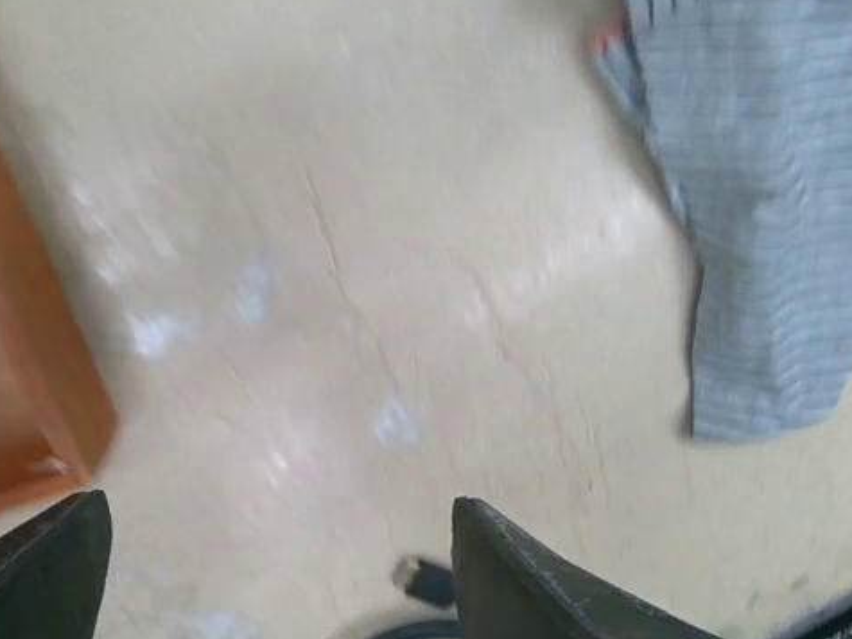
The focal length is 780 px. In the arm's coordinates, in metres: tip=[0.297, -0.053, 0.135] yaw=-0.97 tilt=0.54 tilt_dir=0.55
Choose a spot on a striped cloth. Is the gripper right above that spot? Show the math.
Striped cloth: pixel (811, 67)
Where the gripper would land: (281, 344)
Error right in the image ≈ 0.158 m
Error up in the image ≈ 0.092 m
Image right, in the arm's axes = (cos(yaw), sin(yaw)) = (cos(-0.97), sin(-0.97)) = (0.565, -0.825)
Image up, in the arm's axes = (-sin(yaw), cos(yaw)) = (0.825, 0.565)
Move = error right × image right + error up × image up = 0.158 × (0.565, -0.825) + 0.092 × (0.825, 0.565) = (0.165, -0.078) m
Goal = tip + move = (0.297, -0.053) + (0.165, -0.078) = (0.462, -0.131) m
Distance to move = √(0.165² + (-0.078)²) = 0.183 m
Lined up (within 0.02 m)? 0.183 ≥ 0.02, so no
